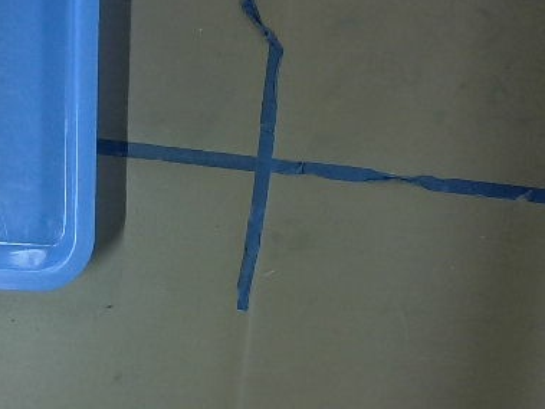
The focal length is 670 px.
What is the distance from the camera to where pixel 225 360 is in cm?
46.5

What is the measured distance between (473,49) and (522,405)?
25.0cm

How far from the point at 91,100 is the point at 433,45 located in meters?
0.22

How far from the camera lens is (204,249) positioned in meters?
0.45

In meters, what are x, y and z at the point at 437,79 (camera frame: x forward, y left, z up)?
(0.443, -0.107, 0.081)

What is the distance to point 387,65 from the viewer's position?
440 millimetres

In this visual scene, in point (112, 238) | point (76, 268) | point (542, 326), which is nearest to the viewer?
point (76, 268)

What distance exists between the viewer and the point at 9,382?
459mm

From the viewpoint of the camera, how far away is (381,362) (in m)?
0.47

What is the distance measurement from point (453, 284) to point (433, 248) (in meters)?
0.03

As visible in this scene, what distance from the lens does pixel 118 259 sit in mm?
448

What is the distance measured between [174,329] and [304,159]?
14.7 cm

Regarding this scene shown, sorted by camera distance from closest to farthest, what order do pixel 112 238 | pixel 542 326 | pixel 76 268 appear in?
pixel 76 268
pixel 112 238
pixel 542 326

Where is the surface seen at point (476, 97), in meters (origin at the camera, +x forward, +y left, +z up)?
(0.447, -0.133, 0.070)

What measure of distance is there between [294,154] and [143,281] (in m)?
0.13

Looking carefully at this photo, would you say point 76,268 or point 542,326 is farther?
point 542,326

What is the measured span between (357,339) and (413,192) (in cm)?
10.8

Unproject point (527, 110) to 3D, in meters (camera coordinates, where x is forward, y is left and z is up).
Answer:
(0.451, -0.167, 0.062)

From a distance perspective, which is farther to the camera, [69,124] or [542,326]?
[542,326]

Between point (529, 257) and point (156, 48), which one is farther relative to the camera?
point (529, 257)

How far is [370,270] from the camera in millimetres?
462

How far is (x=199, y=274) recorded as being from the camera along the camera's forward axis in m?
0.45

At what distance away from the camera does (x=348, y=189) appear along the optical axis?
45.1 centimetres
